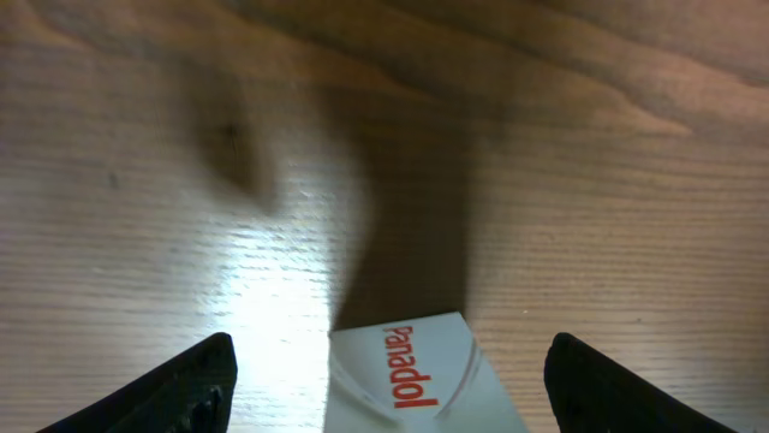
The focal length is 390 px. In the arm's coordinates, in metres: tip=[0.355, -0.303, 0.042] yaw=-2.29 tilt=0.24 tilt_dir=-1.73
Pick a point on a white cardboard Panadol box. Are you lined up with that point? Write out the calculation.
White cardboard Panadol box: pixel (415, 380)
Spot straight below the gripper: (356, 264)
Gap right in the picture ≈ 0.011 m
Gap up in the picture ≈ -0.019 m
Picture right, in the arm's axes = (cos(yaw), sin(yaw)) = (cos(-2.29), sin(-2.29)) = (-0.659, -0.752)
Picture up, in the arm's axes = (-sin(yaw), cos(yaw)) = (0.752, -0.659)
Move = gap right * picture right + gap up * picture up = 0.011 * (-0.659, -0.752) + (-0.019) * (0.752, -0.659) = (-0.022, 0.004) m
Goal = tip + move = (0.355, -0.303) + (-0.022, 0.004) = (0.333, -0.299) m
Length of the move = sqrt((-0.022)^2 + 0.004^2) = 0.022 m
Lined up (within 0.02 m)? 0.022 >= 0.02, so no
